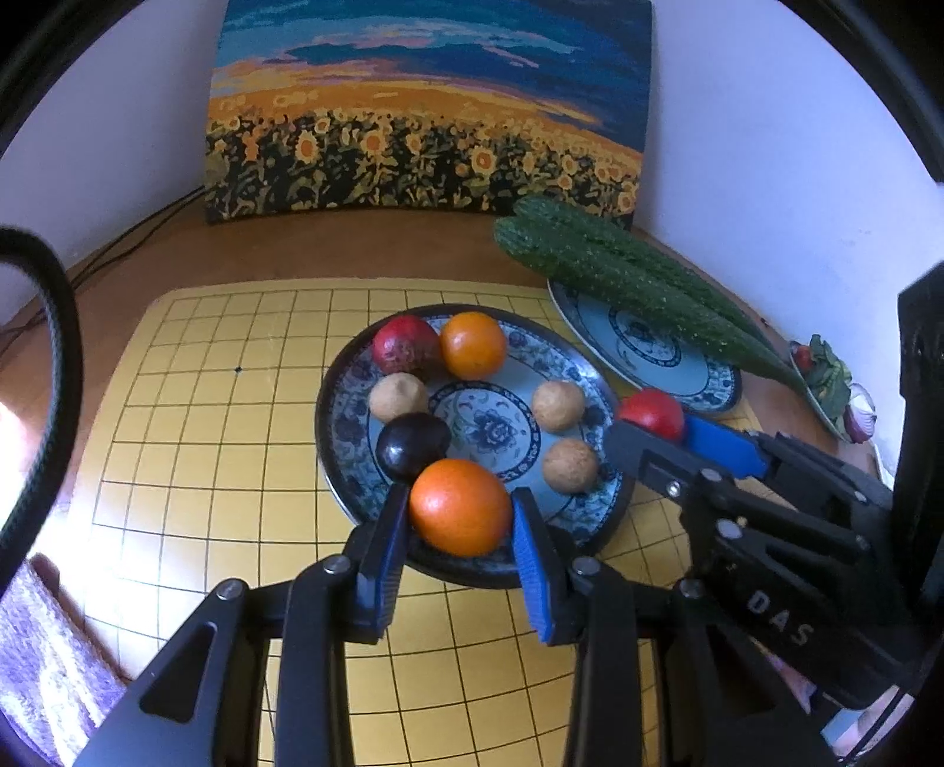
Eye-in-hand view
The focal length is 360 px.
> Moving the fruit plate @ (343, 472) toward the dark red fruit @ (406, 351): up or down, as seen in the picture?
up
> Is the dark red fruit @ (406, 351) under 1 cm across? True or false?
False
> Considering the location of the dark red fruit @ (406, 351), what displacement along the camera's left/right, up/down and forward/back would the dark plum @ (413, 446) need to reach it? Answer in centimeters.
left: 0.6, up: 3.4, forward: 2.2
